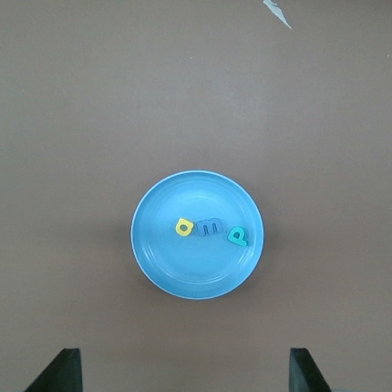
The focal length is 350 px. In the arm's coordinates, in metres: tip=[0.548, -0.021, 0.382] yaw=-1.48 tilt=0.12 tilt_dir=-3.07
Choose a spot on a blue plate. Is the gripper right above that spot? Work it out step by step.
Blue plate: at (152, 264)
Going straight down, the gripper lands at: (202, 210)
Offset right in the image: about -0.079 m
Offset up in the image: about -0.079 m
Image right, in the arm's axes = (cos(yaw), sin(yaw)) = (cos(-1.48), sin(-1.48)) = (0.091, -0.996)
Image up, in the arm's axes = (-sin(yaw), cos(yaw)) = (0.996, 0.091)
Move = offset right * image right + offset up * image up = -0.079 * (0.091, -0.996) + (-0.079) * (0.996, 0.091) = (-0.086, 0.071) m
Goal = tip + move = (0.548, -0.021) + (-0.086, 0.071) = (0.462, 0.050) m
Distance to move = sqrt((-0.086)^2 + 0.071^2) = 0.112 m
Lined up (within 0.02 m)? 0.112 >= 0.02, so no
